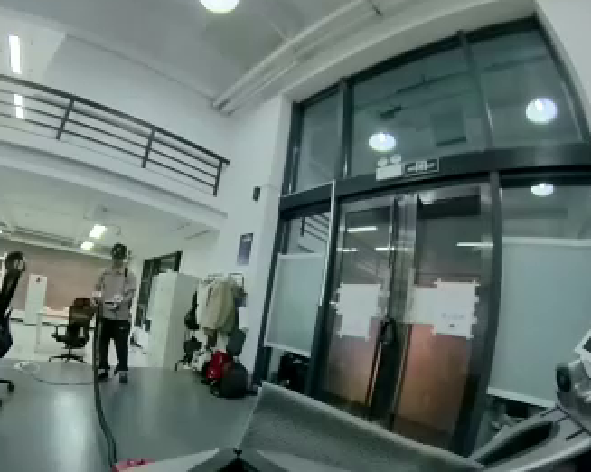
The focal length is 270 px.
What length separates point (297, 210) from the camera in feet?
13.104

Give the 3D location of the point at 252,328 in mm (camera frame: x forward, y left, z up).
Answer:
(3490, 564, -1230)

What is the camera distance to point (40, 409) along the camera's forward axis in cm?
120.9

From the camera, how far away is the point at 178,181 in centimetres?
406.6

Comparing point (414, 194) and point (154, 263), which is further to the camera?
point (154, 263)

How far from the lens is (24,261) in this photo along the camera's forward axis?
1.563m

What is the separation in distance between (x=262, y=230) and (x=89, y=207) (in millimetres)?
3048

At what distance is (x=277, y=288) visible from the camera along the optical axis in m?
3.769

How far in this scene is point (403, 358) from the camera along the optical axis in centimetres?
236.4

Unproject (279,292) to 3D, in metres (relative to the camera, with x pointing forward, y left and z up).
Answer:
(3.734, 0.213, -0.765)

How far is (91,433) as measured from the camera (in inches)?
46.16

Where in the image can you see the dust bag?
[373, 433]

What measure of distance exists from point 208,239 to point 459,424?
15.161 feet

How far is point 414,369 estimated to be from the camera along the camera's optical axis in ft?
7.416

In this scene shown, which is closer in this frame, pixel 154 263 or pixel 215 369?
pixel 215 369

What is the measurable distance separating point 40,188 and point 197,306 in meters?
3.078

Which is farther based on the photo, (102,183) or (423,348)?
(102,183)

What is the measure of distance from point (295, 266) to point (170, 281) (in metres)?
2.330
